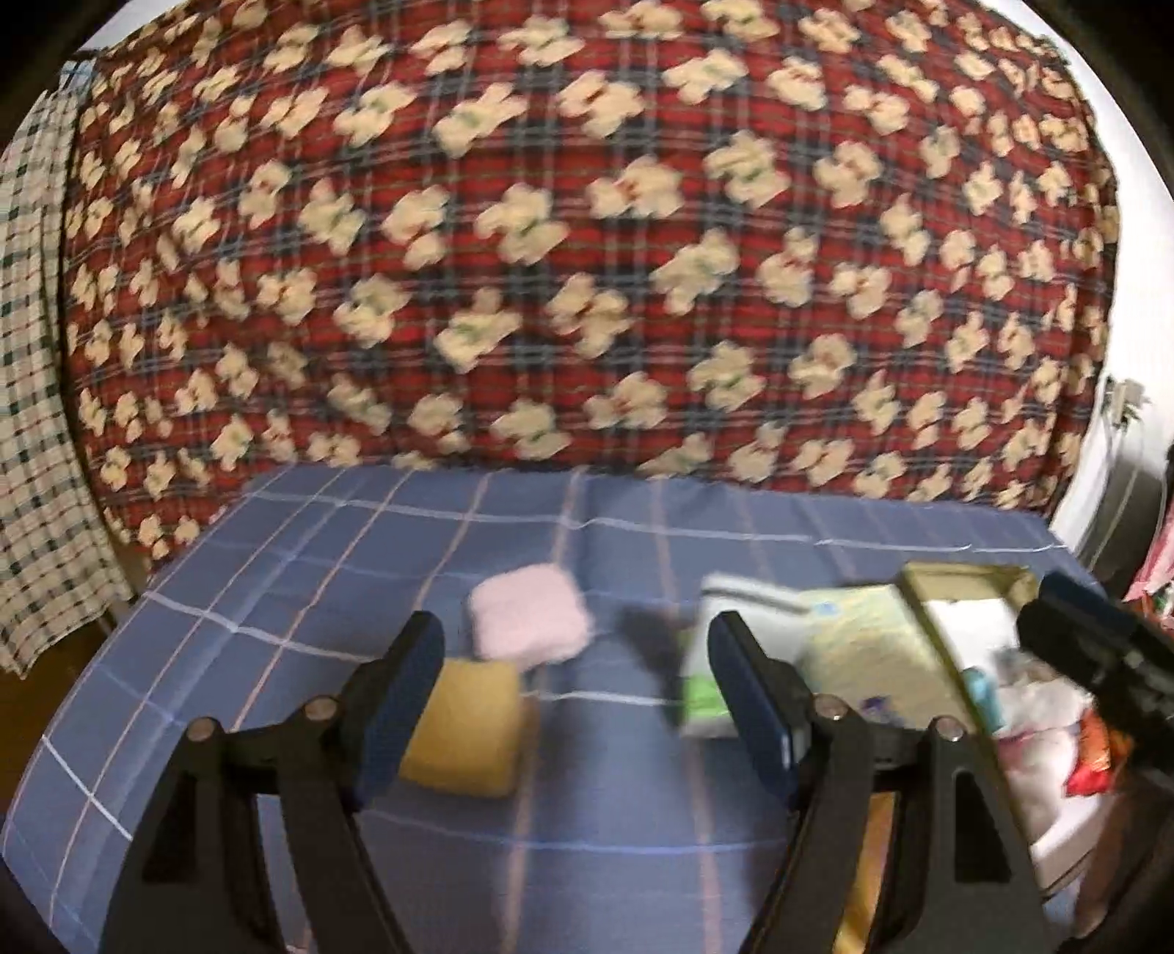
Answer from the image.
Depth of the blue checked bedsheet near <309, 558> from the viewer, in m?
That's 0.331 metres.

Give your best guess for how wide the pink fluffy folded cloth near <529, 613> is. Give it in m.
0.073 metres, roughly.

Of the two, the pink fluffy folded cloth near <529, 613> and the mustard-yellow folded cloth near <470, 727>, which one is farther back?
The pink fluffy folded cloth is deeper.

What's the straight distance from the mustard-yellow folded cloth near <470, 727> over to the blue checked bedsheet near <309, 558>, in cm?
23.7 centimetres or so.

